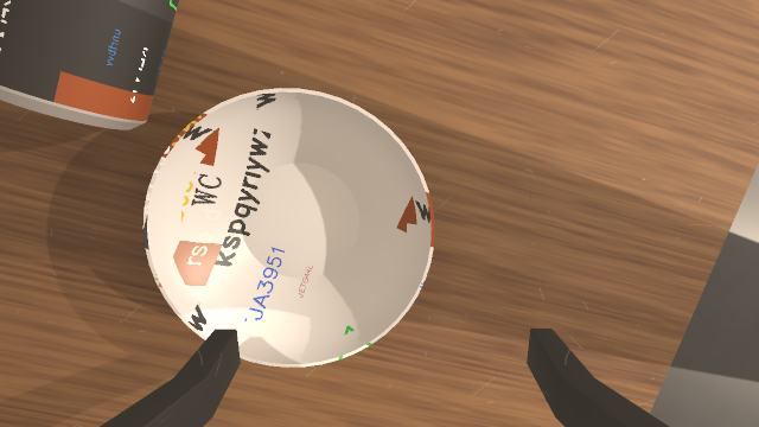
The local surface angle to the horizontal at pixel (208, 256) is 39 deg.
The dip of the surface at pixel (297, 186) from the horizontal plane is 0 deg.
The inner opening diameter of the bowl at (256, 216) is 0.110 m.
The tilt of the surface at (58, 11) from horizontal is 18 deg.
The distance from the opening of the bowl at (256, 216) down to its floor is 0.027 m.
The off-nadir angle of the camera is 12 deg.
